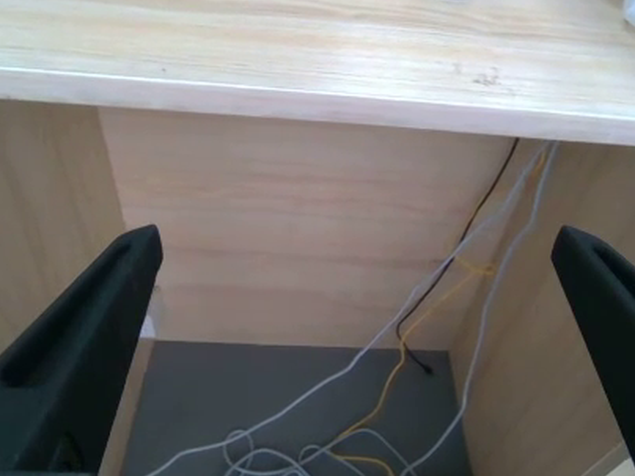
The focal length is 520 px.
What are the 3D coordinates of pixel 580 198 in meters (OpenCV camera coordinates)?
(0.383, -0.056, 0.752)

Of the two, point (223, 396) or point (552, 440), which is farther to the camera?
point (223, 396)

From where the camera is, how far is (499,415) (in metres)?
0.96

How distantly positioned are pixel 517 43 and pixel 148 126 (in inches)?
23.94

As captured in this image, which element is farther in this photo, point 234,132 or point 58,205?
point 234,132

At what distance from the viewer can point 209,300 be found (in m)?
1.11

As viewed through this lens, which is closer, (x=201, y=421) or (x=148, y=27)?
(x=148, y=27)

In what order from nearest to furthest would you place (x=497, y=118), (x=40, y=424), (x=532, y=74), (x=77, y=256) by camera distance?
1. (x=40, y=424)
2. (x=497, y=118)
3. (x=532, y=74)
4. (x=77, y=256)

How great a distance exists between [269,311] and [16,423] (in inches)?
42.56

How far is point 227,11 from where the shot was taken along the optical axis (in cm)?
35.0

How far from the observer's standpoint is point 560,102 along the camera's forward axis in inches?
11.66

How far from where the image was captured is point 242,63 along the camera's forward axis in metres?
0.29

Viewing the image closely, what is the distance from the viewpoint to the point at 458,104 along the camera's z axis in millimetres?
284

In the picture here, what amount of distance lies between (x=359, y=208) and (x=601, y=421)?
501 millimetres

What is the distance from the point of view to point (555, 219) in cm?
81.3

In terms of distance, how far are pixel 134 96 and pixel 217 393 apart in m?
0.97

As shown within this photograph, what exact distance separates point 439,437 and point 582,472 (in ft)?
1.40

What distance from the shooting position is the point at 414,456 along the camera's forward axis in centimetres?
107.8

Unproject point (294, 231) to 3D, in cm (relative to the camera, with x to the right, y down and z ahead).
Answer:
(-4.0, -1.0, 97.7)

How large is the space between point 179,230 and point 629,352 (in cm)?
92.2

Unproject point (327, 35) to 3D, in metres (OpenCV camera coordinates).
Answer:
(0.007, -0.128, 0.336)

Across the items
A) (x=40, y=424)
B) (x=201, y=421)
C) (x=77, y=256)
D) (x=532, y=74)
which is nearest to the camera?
(x=40, y=424)

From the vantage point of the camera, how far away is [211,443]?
1.07 metres
